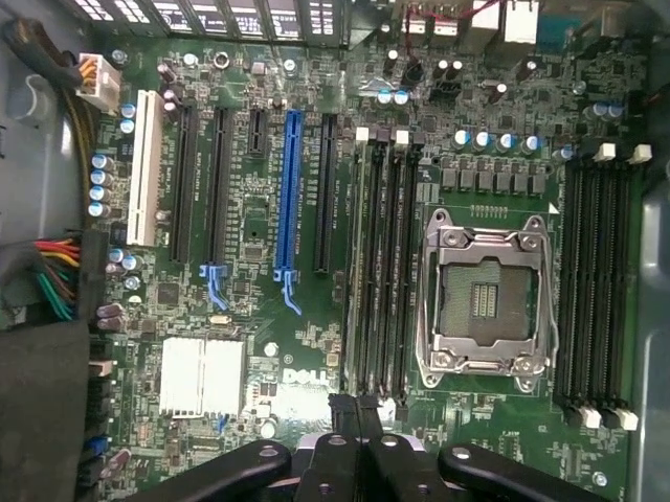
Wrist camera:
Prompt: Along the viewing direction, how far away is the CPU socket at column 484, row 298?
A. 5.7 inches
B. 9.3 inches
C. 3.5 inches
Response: B

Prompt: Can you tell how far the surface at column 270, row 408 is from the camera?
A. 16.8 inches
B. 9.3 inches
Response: B

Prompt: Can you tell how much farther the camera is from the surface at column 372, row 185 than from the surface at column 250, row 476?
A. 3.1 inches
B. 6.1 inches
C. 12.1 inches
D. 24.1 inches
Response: B

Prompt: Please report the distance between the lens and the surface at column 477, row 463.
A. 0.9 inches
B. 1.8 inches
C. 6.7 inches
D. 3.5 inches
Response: D

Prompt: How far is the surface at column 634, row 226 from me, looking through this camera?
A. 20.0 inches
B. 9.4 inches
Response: B

